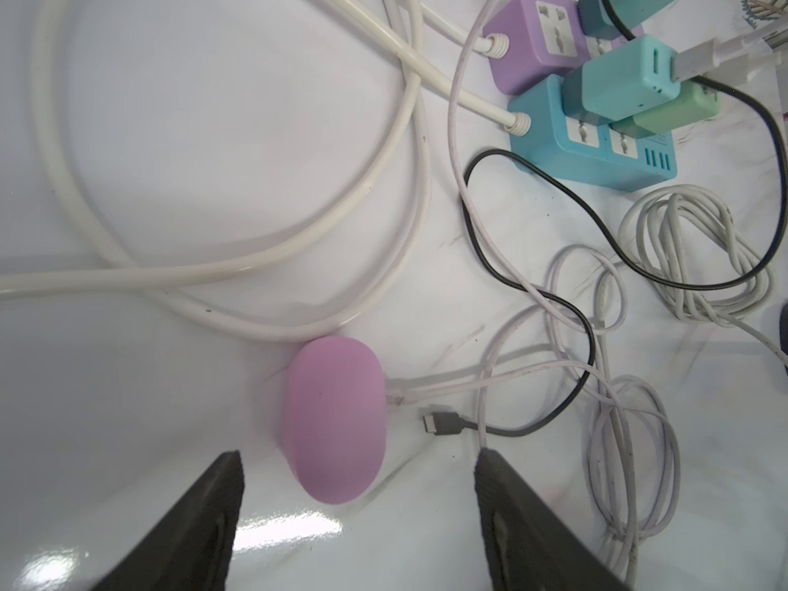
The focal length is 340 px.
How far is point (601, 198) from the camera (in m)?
0.278
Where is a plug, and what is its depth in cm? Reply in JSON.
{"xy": [618, 85], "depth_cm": 18.8}
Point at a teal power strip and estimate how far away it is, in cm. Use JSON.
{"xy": [577, 151], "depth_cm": 21.8}
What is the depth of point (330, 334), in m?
0.162
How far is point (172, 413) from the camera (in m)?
0.131
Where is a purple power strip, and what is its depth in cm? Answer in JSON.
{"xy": [550, 47], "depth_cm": 21.8}
